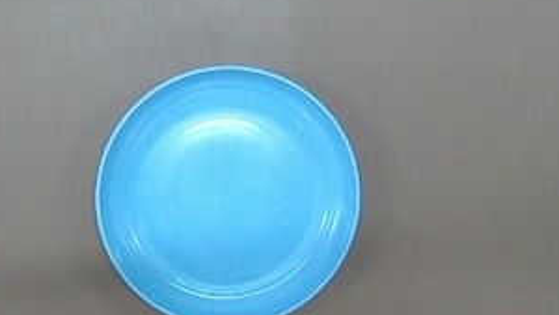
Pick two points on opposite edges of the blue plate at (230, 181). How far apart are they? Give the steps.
Actual size ≈ 19.6 cm
Edge pixels: (95, 197), (358, 197)
Apparent size = 358 − 95 = 263 px
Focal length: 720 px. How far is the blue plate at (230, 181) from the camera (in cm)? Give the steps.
Distance from the camera = focal length × actual size / apparent size = 720 × 19.6 / 263 = 53.7 cm
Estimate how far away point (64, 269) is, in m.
0.57
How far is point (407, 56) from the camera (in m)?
0.55
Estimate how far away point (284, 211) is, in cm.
56.1
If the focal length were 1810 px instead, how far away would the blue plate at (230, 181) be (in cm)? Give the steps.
Distance from the camera = focal length × actual size / apparent size = 1810 × 19.6 / 263 = 134.9 cm
